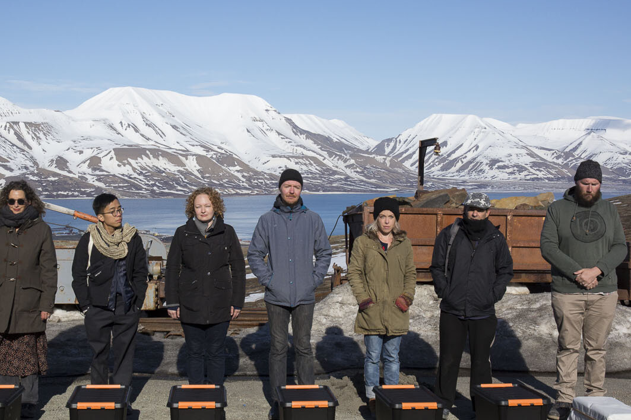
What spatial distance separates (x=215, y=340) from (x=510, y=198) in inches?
367

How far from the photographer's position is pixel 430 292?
1114cm

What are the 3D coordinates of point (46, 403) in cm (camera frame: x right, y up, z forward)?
(-233, -168, 588)

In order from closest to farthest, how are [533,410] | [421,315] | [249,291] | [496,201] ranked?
[533,410], [421,315], [496,201], [249,291]

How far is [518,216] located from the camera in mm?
11444

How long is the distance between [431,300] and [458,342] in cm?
544

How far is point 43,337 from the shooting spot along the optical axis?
5.48 metres

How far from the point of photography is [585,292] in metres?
5.36

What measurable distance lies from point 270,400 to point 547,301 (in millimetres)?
5555

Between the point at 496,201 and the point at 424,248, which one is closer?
the point at 424,248

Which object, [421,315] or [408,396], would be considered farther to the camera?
[421,315]

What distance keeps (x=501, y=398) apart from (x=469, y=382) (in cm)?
201

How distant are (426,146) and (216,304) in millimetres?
13722

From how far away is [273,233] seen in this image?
18.1 ft

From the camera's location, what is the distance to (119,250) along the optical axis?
5.43m

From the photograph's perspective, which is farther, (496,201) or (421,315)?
(496,201)

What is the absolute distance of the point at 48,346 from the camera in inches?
337

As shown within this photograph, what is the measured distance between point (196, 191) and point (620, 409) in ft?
11.6

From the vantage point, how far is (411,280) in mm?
5670

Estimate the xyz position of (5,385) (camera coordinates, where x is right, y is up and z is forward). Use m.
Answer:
(-2.21, -1.26, 4.83)

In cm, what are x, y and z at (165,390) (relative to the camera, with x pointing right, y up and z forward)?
(-143, -171, 650)

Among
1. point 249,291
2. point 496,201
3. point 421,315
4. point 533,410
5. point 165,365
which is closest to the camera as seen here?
point 533,410

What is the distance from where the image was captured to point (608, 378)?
7.33 m
